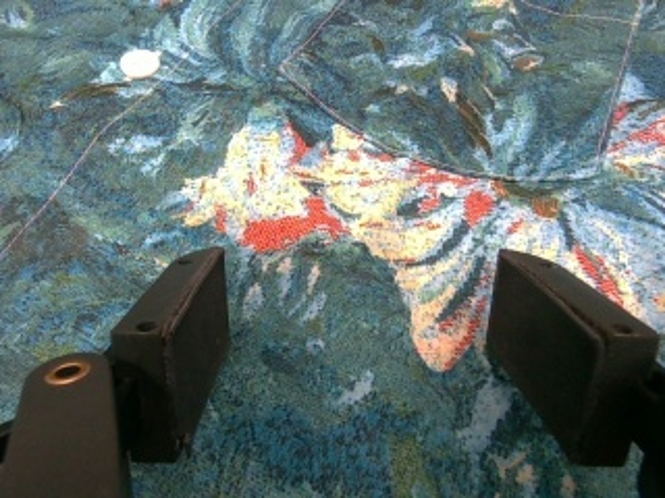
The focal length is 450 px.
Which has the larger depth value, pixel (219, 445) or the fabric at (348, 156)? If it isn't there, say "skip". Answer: fabric at (348, 156)
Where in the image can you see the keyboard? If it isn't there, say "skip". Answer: skip
